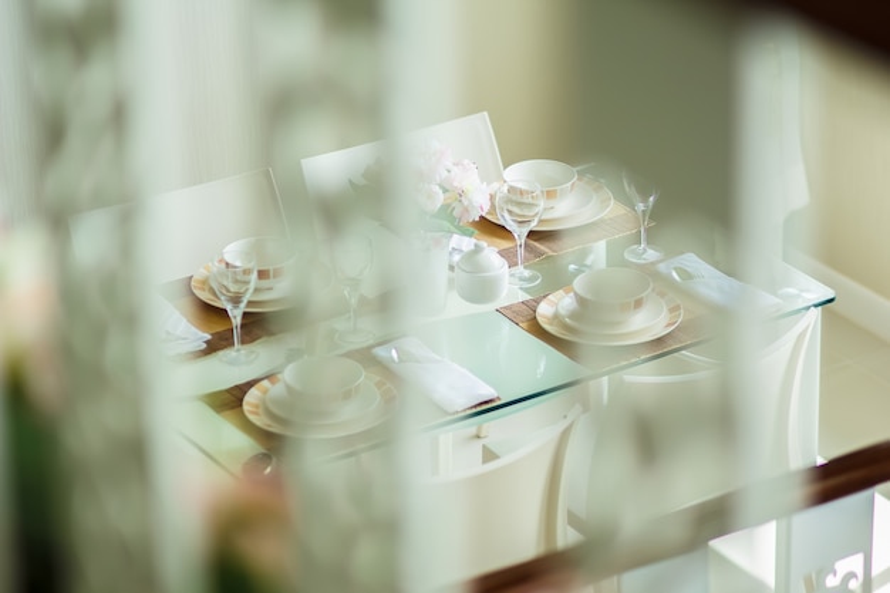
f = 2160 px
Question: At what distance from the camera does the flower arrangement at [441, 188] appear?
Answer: approx. 192.6 inches

